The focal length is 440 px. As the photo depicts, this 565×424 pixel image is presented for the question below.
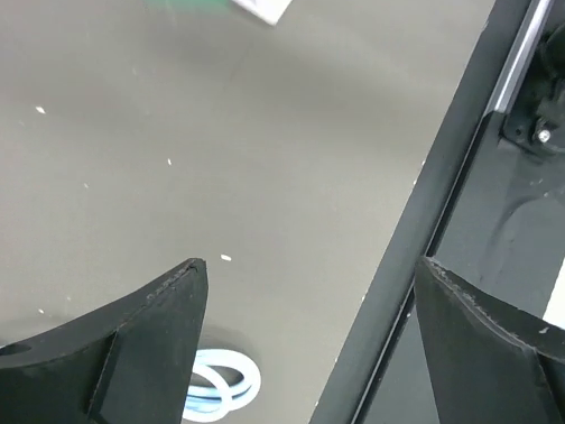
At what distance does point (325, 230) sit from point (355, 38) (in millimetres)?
173

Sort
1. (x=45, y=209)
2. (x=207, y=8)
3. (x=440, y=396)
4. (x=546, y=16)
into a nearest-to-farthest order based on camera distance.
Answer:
(x=440, y=396) < (x=45, y=209) < (x=207, y=8) < (x=546, y=16)

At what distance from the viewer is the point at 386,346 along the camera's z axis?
0.367m

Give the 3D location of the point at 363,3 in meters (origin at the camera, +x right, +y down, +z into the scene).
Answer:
(0.073, -0.187, 0.388)

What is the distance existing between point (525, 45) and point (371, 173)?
0.197 meters

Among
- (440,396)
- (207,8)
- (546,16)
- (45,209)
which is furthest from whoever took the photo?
(546,16)

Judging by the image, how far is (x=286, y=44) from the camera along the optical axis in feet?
1.238

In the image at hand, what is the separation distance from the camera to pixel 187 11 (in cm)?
37.1

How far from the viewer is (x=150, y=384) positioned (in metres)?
0.103

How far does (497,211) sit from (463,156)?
5.8cm

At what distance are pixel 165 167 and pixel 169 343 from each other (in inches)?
10.25

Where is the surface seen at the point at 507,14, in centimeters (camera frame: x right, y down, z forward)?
(21.6, -19.0, 40.6)

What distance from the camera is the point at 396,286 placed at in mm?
372

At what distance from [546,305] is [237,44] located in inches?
13.94

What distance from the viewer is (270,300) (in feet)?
1.169

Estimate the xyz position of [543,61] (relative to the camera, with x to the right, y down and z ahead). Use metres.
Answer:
(0.239, -0.139, 0.387)

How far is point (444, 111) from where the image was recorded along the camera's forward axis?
0.388 metres

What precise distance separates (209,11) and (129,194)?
0.550ft

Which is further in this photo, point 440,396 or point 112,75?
point 112,75

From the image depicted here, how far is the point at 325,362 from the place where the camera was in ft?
1.169

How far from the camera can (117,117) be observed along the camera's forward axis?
0.357 metres

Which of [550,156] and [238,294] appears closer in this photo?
[238,294]

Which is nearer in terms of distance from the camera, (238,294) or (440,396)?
(440,396)
